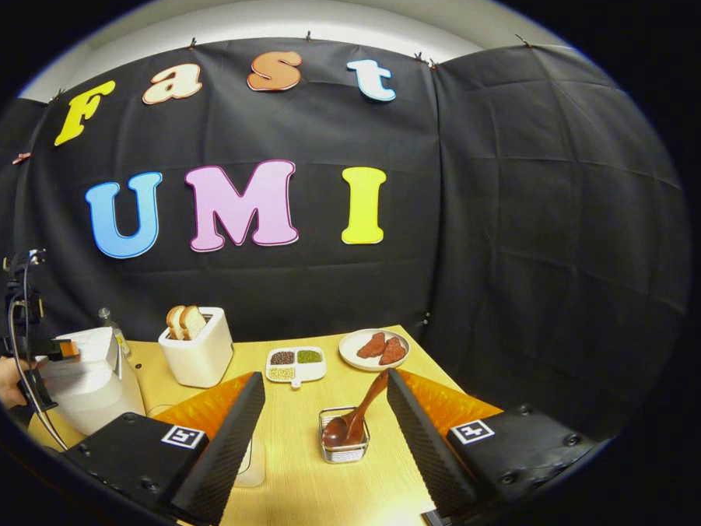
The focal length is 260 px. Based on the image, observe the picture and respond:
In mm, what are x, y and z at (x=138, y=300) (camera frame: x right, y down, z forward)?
(-757, 159, 651)

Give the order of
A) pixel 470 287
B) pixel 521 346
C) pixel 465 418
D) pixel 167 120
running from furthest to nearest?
pixel 470 287, pixel 521 346, pixel 167 120, pixel 465 418

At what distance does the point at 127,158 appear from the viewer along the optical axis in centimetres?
51.9

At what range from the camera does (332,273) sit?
0.869 meters

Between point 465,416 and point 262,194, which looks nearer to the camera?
point 465,416

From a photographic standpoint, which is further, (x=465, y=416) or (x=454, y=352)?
(x=454, y=352)

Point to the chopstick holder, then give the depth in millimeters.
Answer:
(344,446), 282 millimeters

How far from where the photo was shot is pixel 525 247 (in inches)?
28.29

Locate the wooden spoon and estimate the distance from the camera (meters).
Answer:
(352, 415), 0.328 meters

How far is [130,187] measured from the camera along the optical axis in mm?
555

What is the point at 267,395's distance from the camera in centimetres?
47.3

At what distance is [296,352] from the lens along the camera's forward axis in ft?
2.121

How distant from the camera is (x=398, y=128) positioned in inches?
33.00

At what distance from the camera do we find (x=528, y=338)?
696 millimetres

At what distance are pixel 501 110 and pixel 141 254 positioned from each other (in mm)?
1472

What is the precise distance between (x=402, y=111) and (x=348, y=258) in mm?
721

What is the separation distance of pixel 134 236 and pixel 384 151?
0.964 metres

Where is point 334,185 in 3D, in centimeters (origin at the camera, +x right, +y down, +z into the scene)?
(-5.0, -29.6, 80.4)

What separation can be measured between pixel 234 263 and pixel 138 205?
0.423 meters
